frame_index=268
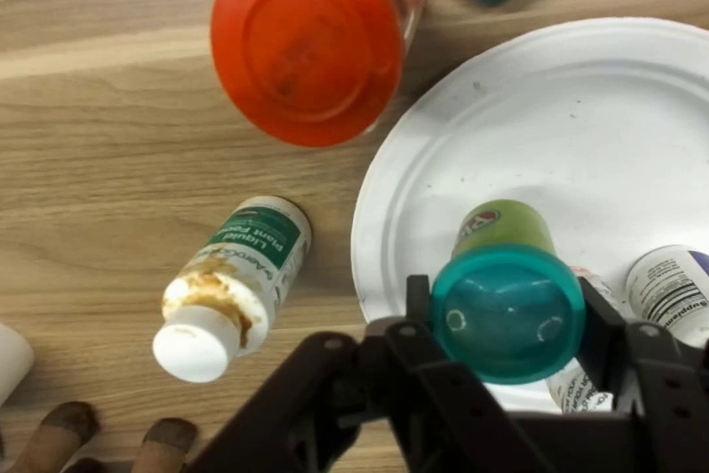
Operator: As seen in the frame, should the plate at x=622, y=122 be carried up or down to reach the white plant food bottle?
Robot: down
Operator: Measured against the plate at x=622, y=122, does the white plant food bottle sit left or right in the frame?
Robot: left
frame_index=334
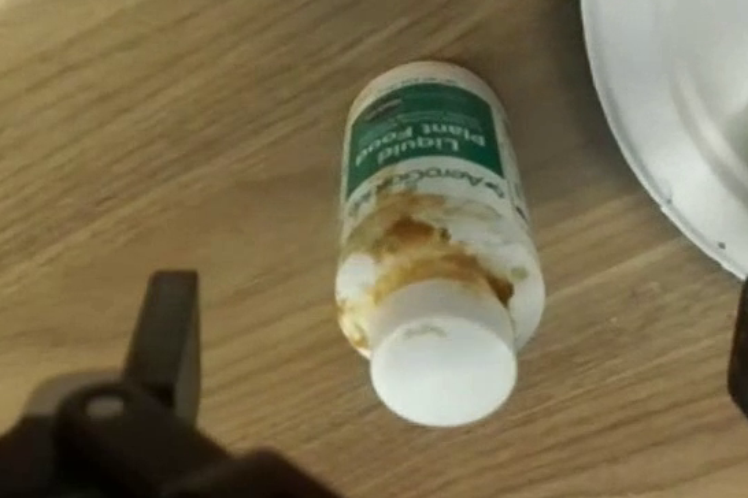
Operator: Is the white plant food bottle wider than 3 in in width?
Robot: nope
